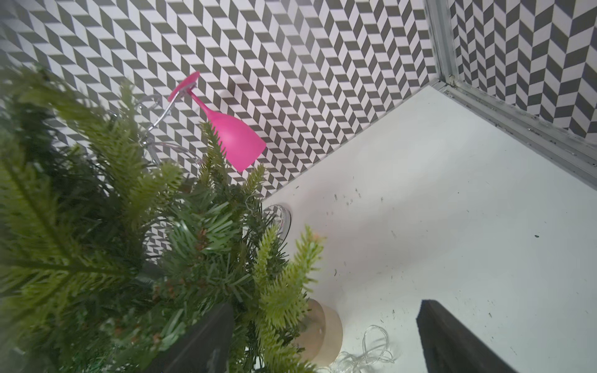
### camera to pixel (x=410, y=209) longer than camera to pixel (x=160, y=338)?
yep

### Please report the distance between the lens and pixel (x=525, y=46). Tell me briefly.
The distance between the lens and pixel (x=525, y=46) is 324 millimeters.

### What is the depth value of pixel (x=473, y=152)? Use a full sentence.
Seen from the camera, pixel (x=473, y=152) lies at a depth of 351 millimeters.

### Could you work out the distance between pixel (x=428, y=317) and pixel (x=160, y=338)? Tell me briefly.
The distance separating pixel (x=428, y=317) and pixel (x=160, y=338) is roughly 98 millimeters.

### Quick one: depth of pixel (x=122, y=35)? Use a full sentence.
From where the picture was taken, pixel (x=122, y=35) is about 396 millimeters away.

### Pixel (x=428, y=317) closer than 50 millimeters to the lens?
nope

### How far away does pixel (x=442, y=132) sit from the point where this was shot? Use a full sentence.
The distance between the camera and pixel (x=442, y=132) comes out to 403 millimeters.

